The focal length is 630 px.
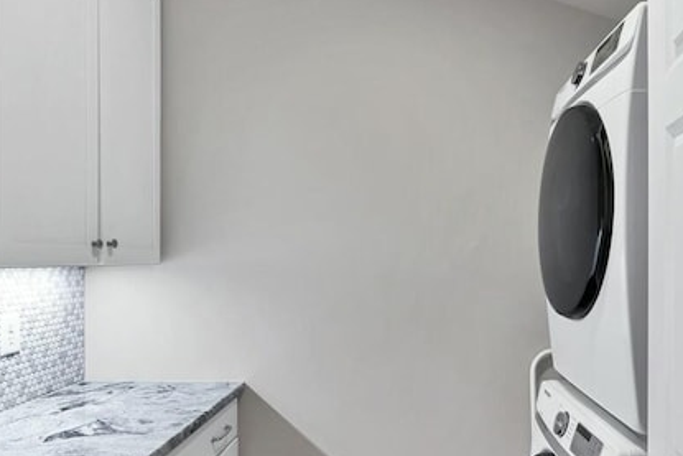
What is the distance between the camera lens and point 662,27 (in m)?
1.10

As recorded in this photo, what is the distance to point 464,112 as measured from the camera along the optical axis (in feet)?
7.72

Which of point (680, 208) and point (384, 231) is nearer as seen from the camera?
point (680, 208)

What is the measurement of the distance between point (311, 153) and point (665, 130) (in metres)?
1.51

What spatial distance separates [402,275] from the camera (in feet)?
7.72

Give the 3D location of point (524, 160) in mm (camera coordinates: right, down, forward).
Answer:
(680, -249, 2318)

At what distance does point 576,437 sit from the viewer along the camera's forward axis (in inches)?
54.1

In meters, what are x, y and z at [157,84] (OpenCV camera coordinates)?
(-0.68, -0.53, 2.41)

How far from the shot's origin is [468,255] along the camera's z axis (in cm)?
233

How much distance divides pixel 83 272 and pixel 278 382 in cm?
87

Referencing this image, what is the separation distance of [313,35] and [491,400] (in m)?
1.53

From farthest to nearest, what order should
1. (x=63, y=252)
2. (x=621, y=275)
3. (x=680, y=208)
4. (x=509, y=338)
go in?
(x=509, y=338), (x=63, y=252), (x=621, y=275), (x=680, y=208)

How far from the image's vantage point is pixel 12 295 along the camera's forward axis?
2.01 m

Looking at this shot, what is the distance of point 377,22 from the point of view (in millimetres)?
2400

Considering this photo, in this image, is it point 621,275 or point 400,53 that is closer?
point 621,275

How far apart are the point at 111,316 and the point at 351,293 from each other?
0.93 meters

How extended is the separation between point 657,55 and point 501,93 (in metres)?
1.25

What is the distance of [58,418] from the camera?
6.07 feet

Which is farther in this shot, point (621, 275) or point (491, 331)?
point (491, 331)

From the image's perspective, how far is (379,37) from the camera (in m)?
2.40

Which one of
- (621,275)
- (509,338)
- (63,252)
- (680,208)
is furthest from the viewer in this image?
(509,338)

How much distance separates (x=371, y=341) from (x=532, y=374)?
642 millimetres

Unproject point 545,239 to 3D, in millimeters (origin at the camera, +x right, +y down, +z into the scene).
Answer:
(570, 33, 1726)
